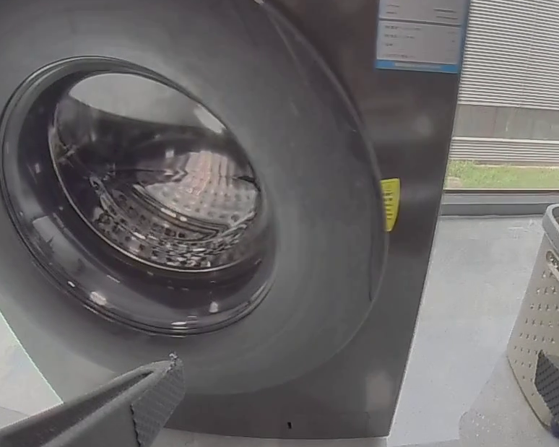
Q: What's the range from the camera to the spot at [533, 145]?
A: 106.2 centimetres.
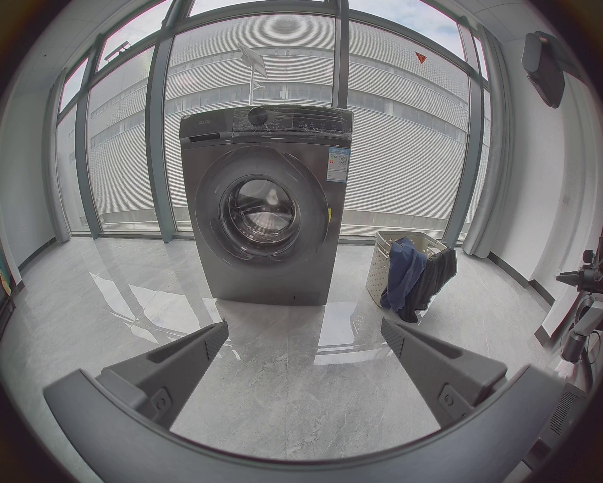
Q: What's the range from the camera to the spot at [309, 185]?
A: 48.8 centimetres.
